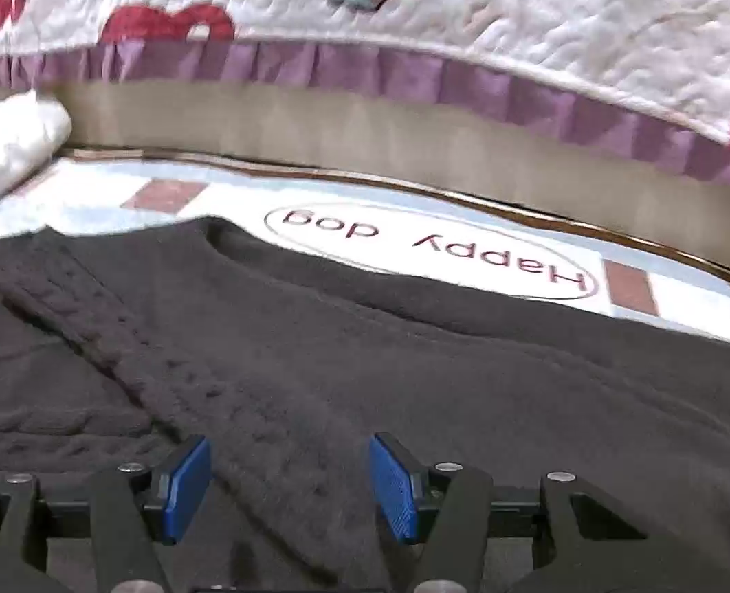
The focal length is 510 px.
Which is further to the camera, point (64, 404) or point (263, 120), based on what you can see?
point (263, 120)

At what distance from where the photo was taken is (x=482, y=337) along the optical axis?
0.958 ft

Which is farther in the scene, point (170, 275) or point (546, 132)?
point (546, 132)

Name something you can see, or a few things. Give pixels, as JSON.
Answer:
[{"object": "dark cable-knit sweater", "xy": [362, 334]}]

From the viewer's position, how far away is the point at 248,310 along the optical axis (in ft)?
0.979

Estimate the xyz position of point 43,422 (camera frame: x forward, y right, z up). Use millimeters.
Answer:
(219, -162, -64)

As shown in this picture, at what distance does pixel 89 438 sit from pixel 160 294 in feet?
0.352

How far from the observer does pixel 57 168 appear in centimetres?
52.1

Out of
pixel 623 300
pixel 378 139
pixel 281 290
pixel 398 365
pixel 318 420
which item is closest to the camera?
pixel 318 420

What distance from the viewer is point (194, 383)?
24.0cm

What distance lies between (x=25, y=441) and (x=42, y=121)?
1.533 feet

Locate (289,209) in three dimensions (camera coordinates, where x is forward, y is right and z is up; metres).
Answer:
(0.446, -0.065, 0.077)

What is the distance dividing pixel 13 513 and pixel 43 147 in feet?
1.939

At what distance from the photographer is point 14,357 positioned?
26.4cm

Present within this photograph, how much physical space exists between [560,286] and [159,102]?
451 mm

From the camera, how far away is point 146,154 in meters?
0.539

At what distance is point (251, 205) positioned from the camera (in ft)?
1.466

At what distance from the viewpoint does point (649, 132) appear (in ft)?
1.261
